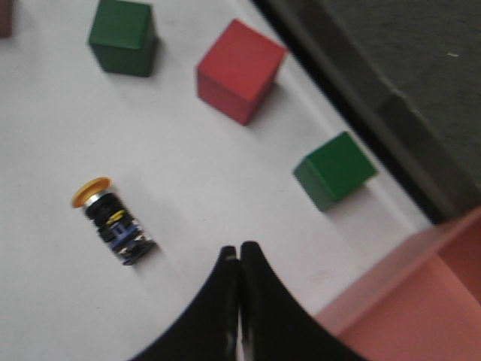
Query: Looking at the green cube near (338, 167), how wide is it? Round it. Tell me briefly.
Result: About 6 centimetres across.
Query: Quick one: depth of the pink cube near (237, 71)? Round it. Tell me briefly.
Result: About 33 centimetres from the camera.
Query: Depth reading at the green cube near (338, 167)? Round it. Tell me briefly.
Result: That's 32 centimetres.
